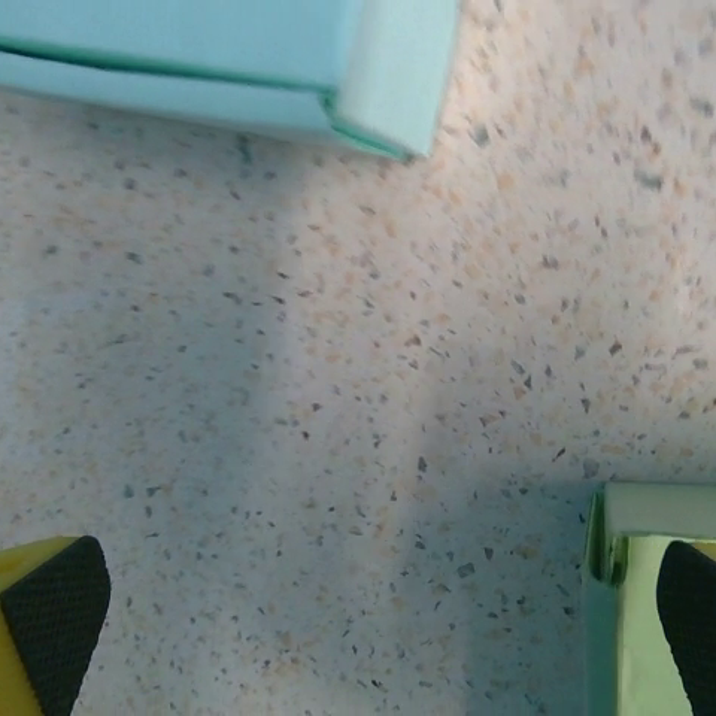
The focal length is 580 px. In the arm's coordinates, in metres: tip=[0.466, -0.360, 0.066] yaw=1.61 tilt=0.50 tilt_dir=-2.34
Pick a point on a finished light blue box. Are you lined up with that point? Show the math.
Finished light blue box: at (351, 73)
Where the gripper would land: (457, 474)
Offset right in the picture ≈ -0.009 m
Offset up in the picture ≈ 0.081 m
Picture right, in the arm's axes = (cos(yaw), sin(yaw)) = (cos(1.61), sin(1.61)) = (-0.039, 0.999)
Picture up, in the arm's axes = (-sin(yaw), cos(yaw)) = (-0.999, -0.039)
Move = offset right × picture right + offset up × picture up = -0.009 × (-0.039, 0.999) + 0.081 × (-0.999, -0.039) = (-0.081, -0.012) m
New position = tip + move = (0.466, -0.360) + (-0.081, -0.012) = (0.385, -0.372) m
Length of the move = √((-0.081)² + (-0.012)²) = 0.082 m
Lined up (within 0.02 m)? 0.082 ≥ 0.02, so no
